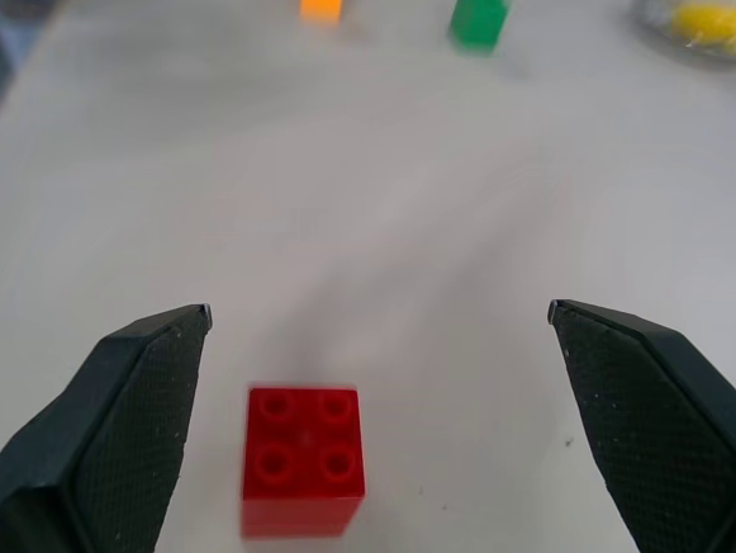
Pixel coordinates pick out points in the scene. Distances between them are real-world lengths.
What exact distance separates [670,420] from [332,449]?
0.279ft

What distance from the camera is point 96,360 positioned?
0.228 ft

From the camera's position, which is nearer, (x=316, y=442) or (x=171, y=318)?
(x=171, y=318)

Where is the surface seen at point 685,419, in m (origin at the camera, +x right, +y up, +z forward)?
(0.041, -0.019, 0.065)

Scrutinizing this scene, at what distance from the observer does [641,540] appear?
74 mm

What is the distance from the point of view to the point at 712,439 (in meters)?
0.061

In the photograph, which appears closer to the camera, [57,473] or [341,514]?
[57,473]

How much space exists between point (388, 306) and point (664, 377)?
0.148 meters

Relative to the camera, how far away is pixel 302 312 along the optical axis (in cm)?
20.4

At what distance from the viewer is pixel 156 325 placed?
3.19 inches

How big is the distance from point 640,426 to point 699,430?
12mm

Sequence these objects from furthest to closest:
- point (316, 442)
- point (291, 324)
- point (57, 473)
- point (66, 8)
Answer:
point (66, 8) > point (291, 324) > point (316, 442) > point (57, 473)

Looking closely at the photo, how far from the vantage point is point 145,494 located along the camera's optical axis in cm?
6.9

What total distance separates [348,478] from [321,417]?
0.70 inches

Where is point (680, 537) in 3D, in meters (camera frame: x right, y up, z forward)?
(0.041, -0.034, 0.066)

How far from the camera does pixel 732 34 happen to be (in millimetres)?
456

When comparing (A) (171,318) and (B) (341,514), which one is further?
(B) (341,514)

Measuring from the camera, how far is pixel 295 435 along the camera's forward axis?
0.133 meters

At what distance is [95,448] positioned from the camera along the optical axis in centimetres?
5.8

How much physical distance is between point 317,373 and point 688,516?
13.5 centimetres

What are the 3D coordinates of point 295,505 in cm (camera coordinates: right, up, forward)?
(-1.9, -5.8, 12.7)

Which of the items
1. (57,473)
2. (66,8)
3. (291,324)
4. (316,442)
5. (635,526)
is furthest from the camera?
(66,8)
